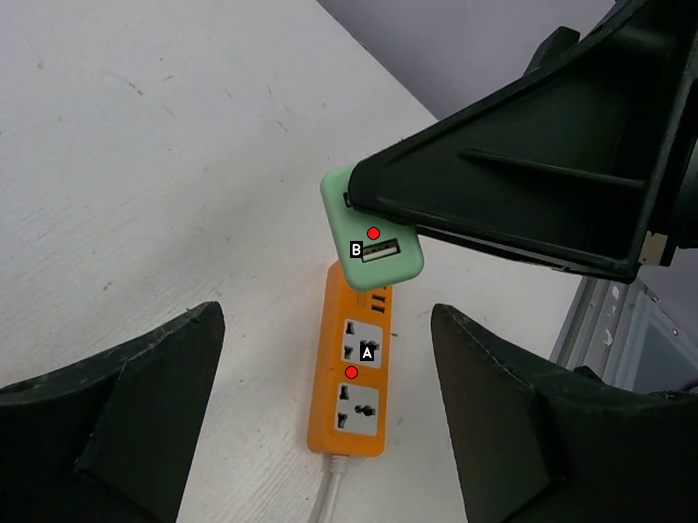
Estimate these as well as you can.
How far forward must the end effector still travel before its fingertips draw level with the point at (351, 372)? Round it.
6 cm from the fingertips.
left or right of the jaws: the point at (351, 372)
Right, judging by the image.
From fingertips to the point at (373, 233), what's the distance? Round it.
4 cm away.
